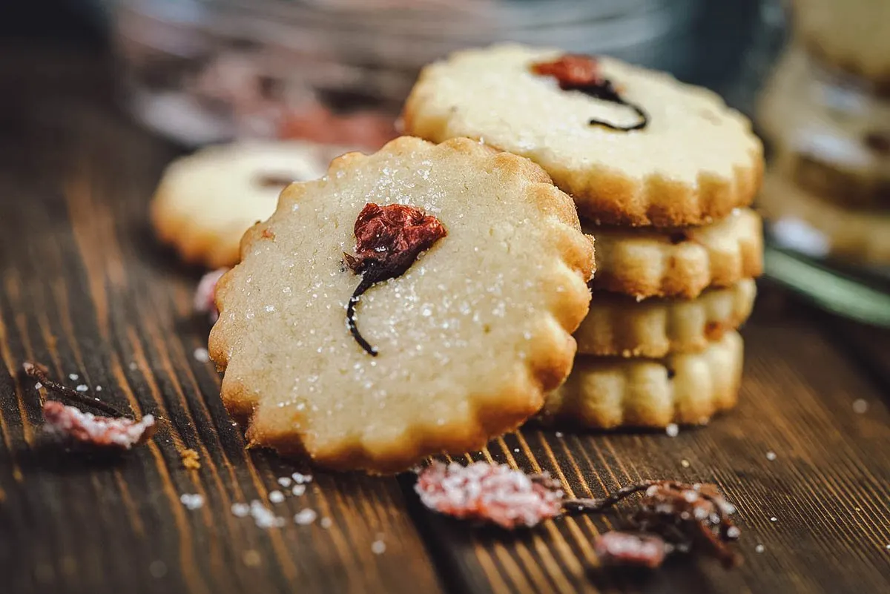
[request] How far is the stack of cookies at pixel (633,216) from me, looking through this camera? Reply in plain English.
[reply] By my estimate, the stack of cookies at pixel (633,216) is 19.7 cm from the camera.
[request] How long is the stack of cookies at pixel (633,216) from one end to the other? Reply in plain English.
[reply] Taking its longest dimension, the stack of cookies at pixel (633,216) measures about 6.3 cm.
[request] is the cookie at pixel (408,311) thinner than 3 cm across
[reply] no
